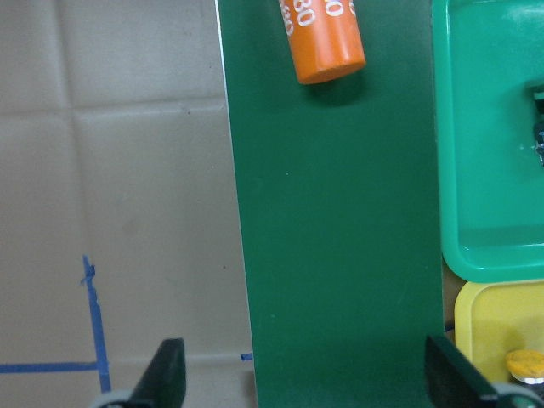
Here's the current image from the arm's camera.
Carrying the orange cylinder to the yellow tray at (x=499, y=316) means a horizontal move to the right in the frame.
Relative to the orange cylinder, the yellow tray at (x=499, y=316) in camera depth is farther.
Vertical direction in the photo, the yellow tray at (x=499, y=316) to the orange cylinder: up.
